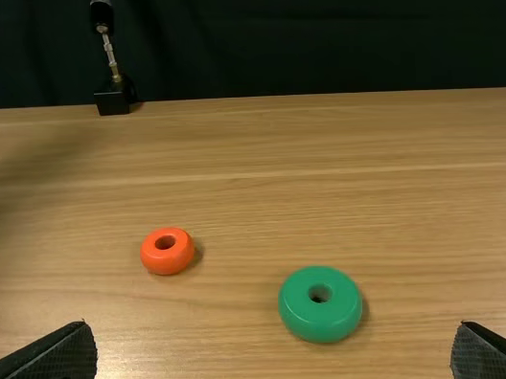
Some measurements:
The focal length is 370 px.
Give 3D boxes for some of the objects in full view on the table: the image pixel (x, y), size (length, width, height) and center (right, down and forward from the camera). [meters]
- green ring: [317, 304], [0.055, 0.053, 0.021], [0.047, 0.083, 0.254] m
- orange ring: [169, 251], [0.040, 0.035, 0.021], [-0.068, 0.055, 0.307] m

